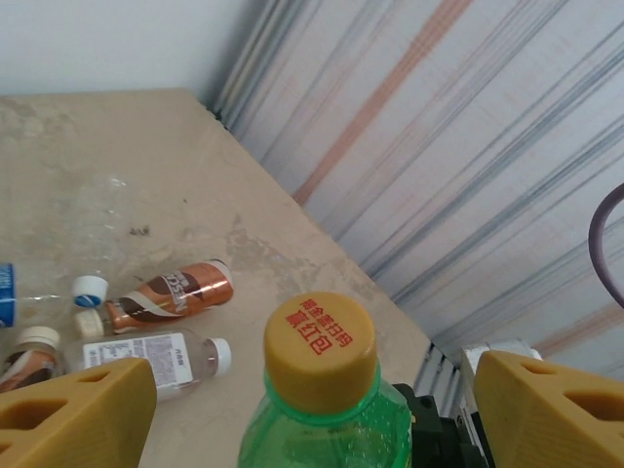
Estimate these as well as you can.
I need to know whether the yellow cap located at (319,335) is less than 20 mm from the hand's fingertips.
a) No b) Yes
b

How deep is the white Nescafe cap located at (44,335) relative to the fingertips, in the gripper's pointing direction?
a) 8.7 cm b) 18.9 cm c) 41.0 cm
b

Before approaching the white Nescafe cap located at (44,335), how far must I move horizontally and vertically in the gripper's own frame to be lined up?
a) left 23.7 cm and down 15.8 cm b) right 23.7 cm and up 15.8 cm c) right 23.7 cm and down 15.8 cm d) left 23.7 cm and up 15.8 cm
a

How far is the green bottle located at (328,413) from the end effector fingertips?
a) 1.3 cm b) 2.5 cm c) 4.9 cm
a

